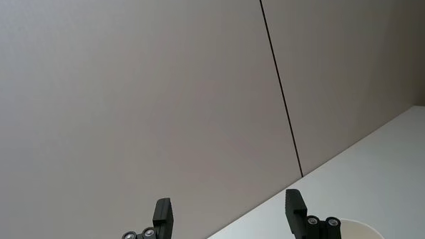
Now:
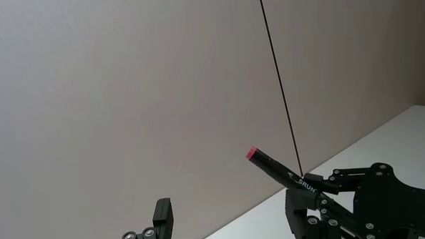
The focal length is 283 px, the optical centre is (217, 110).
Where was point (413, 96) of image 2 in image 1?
[413, 96]
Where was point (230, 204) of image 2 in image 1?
[231, 204]
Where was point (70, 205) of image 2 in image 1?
[71, 206]
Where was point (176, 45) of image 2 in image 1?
[176, 46]
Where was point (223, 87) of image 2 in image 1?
[223, 88]
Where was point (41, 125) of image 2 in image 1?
[42, 126]
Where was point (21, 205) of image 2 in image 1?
[22, 206]
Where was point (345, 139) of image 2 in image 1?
[346, 140]
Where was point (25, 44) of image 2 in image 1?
[26, 45]
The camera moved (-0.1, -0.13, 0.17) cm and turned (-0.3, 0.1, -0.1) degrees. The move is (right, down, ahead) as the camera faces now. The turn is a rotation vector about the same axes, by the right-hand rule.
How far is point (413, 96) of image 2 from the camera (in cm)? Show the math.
Same point in image 1: (413, 96)
Lens distortion: small
Without the rotation = (413, 96) rotated by (0.3, -0.1, 0.1) degrees = (412, 95)
Disparity in x = 412 - 413 = -1 px, too small to triangulate
Depth by eye ≈ 75.8 cm
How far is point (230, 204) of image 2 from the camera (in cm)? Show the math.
Same point in image 1: (231, 204)
Lens distortion: small
Without the rotation = (231, 204) rotated by (0.3, -0.1, 0.1) degrees = (230, 202)
Disparity in y = 202 - 204 = -2 px, too small to triangulate
Depth by eye ≈ 54.4 cm
